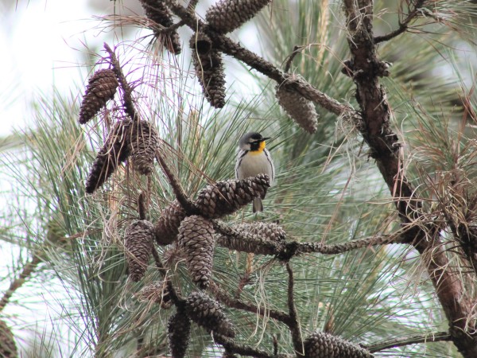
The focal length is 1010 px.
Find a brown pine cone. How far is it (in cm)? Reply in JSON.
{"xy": [208, 69], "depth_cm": 136.1}
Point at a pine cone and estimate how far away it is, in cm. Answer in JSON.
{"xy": [230, 195], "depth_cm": 121.9}
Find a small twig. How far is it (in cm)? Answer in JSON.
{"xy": [293, 313], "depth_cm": 129.8}
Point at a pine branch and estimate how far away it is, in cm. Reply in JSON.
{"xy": [408, 340], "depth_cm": 136.3}
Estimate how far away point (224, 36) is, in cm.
137.3
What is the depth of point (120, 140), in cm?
121.9
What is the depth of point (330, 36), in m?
1.994
